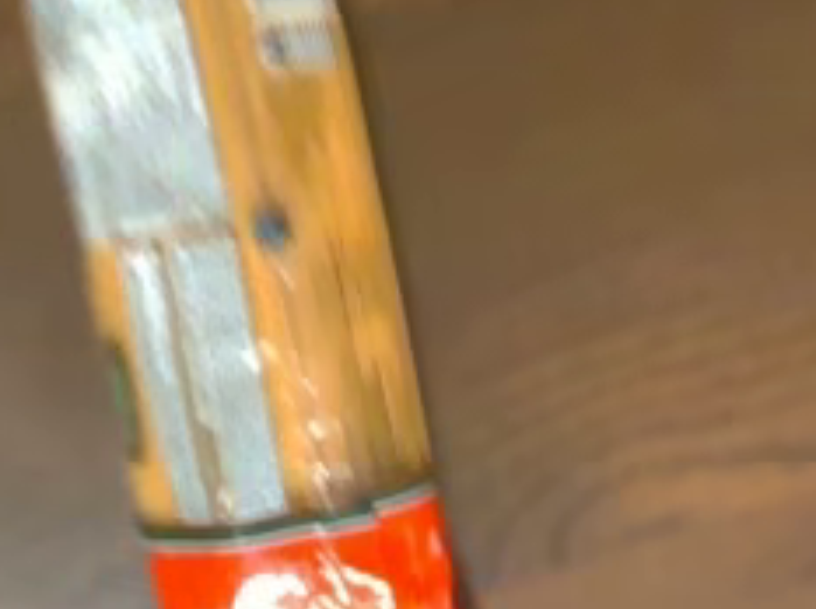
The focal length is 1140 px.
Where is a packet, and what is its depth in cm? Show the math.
Position in the image: (201, 92)
Edge pixels: (74, 212), (365, 150)
Apparent size = √((365 - 74)² + (212 - 150)²) = 298 px
Actual size ≈ 8.0 cm
Depth = focal length × actual size / apparent size = 1140 × 8.0 / 298 = 30.6 cm
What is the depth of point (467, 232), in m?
0.339
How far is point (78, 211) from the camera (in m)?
0.306
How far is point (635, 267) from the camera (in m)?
0.346
